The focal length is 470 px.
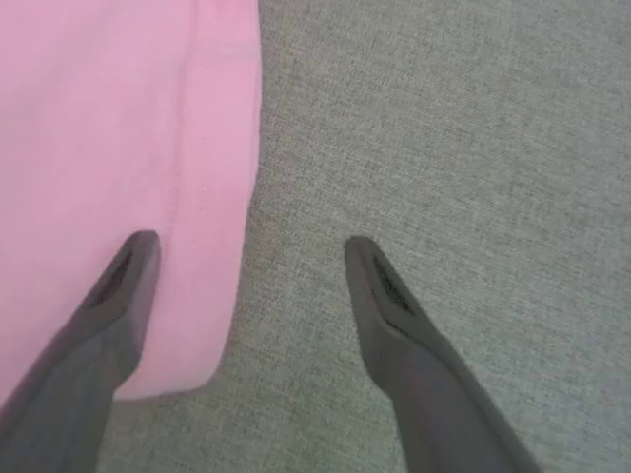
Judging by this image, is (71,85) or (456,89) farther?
(456,89)

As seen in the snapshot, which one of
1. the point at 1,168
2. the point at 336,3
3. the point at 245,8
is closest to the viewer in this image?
the point at 1,168

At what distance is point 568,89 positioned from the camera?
0.539 feet

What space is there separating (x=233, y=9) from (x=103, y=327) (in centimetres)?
10.0

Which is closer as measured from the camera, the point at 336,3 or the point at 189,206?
the point at 189,206

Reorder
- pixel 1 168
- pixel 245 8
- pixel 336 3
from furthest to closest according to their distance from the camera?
pixel 336 3 → pixel 245 8 → pixel 1 168

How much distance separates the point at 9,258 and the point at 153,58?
0.066m

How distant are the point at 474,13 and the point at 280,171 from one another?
0.295 feet

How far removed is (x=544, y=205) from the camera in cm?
15.2

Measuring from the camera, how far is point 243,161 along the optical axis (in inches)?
4.84

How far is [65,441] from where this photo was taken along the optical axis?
62 mm

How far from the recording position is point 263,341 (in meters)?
0.127

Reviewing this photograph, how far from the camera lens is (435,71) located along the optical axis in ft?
0.509

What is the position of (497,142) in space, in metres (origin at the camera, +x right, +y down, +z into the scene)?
(0.055, -0.029, 0.154)

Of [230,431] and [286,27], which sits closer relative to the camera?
[230,431]

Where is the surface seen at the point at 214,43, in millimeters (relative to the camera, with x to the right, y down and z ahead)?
(-28, -55, 128)

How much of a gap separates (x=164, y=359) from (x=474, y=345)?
0.272ft

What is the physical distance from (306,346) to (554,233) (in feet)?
0.264

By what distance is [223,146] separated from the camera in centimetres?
12.2

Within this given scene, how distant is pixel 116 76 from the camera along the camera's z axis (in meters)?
0.120

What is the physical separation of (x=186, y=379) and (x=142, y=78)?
8.2 cm

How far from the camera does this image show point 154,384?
11.6cm

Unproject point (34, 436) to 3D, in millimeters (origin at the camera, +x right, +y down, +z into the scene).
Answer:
(-37, 27, 58)
